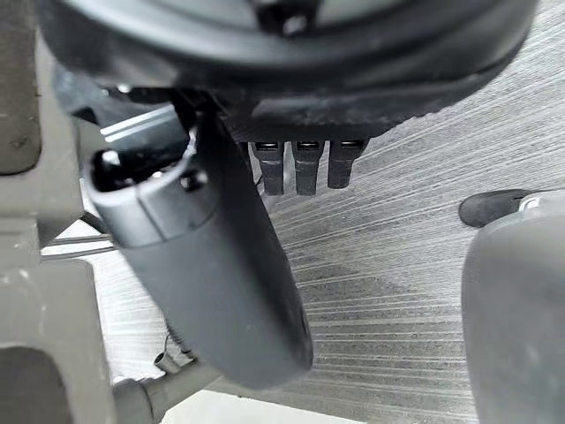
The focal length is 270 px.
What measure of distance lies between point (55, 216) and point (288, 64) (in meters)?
0.24

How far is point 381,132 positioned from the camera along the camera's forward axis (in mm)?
95

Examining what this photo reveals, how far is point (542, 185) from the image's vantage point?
44.9 centimetres

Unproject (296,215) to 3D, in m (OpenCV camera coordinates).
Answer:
(0.027, -0.002, 0.744)

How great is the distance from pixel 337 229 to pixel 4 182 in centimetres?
59.3

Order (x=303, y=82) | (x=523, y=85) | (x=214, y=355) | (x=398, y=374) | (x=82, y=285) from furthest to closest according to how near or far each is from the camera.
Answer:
(x=398, y=374) → (x=523, y=85) → (x=82, y=285) → (x=214, y=355) → (x=303, y=82)

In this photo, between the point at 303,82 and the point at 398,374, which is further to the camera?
the point at 398,374

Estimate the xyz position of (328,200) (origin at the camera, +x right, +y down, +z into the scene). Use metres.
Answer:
(0.110, -0.041, 0.685)

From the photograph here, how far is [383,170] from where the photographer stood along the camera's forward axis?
1.970 ft

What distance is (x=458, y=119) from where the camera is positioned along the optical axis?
513 millimetres

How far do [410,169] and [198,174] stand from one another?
59.9 cm

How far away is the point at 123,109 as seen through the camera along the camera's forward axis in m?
0.05

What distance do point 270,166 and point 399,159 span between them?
1.649 feet

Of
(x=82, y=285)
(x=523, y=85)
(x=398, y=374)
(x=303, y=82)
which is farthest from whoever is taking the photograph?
(x=398, y=374)

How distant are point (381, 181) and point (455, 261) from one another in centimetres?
22.3

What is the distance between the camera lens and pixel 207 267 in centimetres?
5.7

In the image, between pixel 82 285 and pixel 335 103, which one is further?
pixel 82 285

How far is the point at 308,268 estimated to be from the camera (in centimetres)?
72.8

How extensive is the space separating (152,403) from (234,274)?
0.40m

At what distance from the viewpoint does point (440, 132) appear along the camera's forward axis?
532 millimetres

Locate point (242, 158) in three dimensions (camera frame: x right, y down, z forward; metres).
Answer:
(-0.011, -0.014, 0.063)

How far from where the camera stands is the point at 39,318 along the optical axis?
17.4 centimetres

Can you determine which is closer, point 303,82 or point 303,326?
point 303,82
